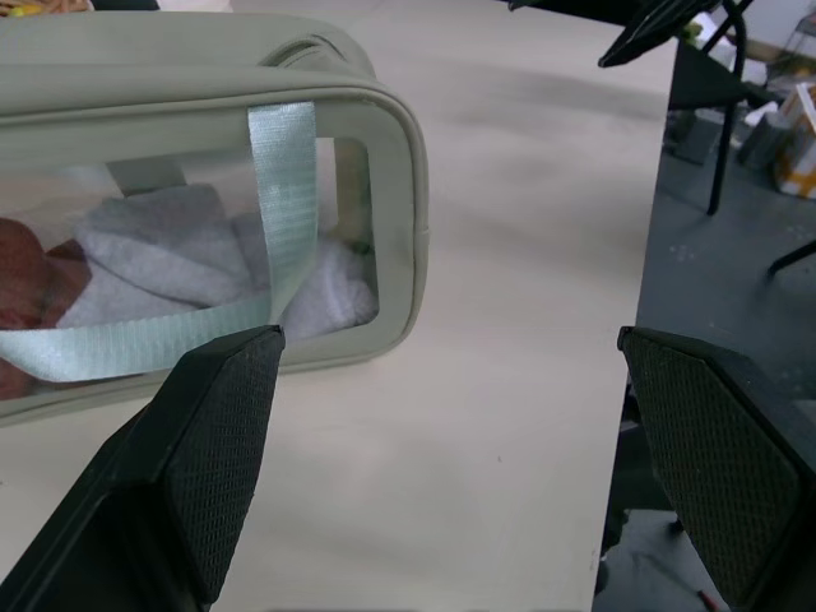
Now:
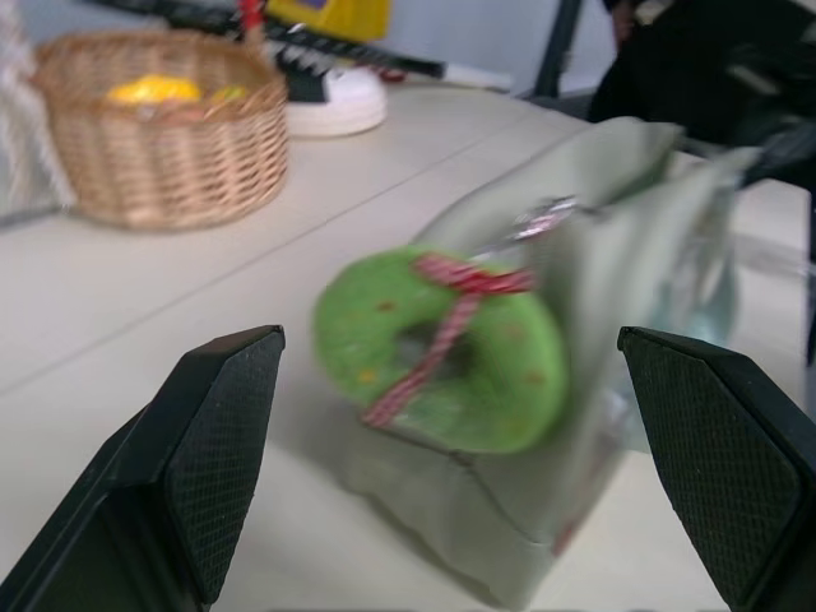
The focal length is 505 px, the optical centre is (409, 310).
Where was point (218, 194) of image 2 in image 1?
hidden
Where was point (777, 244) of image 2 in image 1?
[640, 101]
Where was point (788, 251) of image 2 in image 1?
[650, 107]
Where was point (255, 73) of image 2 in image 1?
out of view
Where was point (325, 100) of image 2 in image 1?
[156, 11]
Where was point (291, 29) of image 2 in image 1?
out of view
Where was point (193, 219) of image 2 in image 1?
hidden
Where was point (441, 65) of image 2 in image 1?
out of view
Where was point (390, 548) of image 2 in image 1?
hidden
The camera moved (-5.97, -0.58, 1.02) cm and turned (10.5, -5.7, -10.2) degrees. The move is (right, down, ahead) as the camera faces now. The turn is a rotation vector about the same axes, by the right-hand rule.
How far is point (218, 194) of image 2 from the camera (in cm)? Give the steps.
In image 1: hidden, so can't triangulate
Depth by eye ≈ 39.0 cm
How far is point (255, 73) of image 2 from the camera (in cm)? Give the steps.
In image 1: out of view, so can't triangulate
Depth by eye ≈ 45.2 cm
